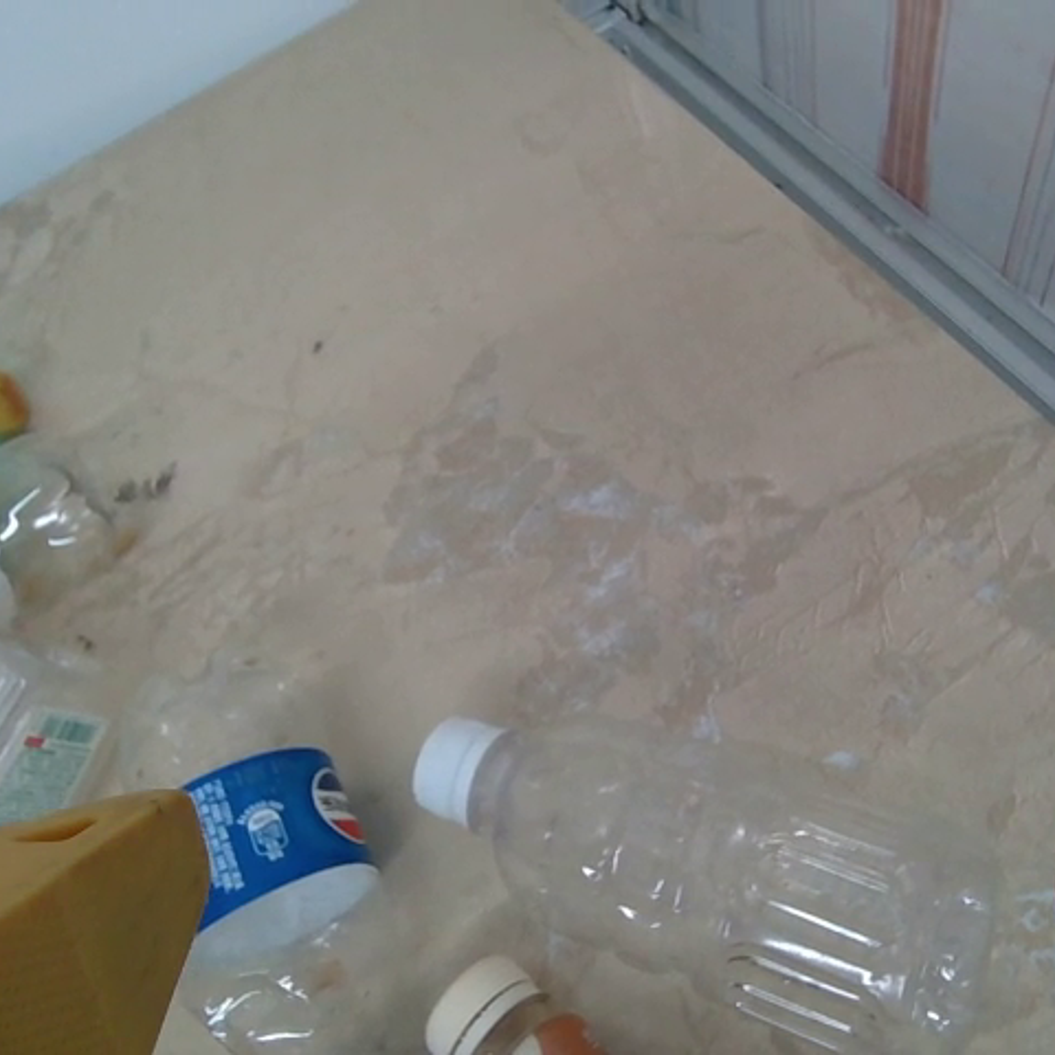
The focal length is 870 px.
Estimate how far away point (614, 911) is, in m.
0.220
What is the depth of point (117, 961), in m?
0.080
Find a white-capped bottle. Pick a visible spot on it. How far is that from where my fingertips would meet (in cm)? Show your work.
Where the fingertips would meet: pixel (631, 834), depth ≈ 9.4 cm
White-capped bottle: pixel (829, 913), depth ≈ 20.8 cm
Ahead = object depth − fingertip depth = 20.8 − 9.4 = 11.4 cm
Right of the fingertips ≈ 4.9 cm
Down from the fingertips ≈ 6.1 cm
Total distance = √(ahead² + right² + down²) = √(11.4² + 4.9² + 6.1²) = 13.8 cm
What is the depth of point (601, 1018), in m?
0.258
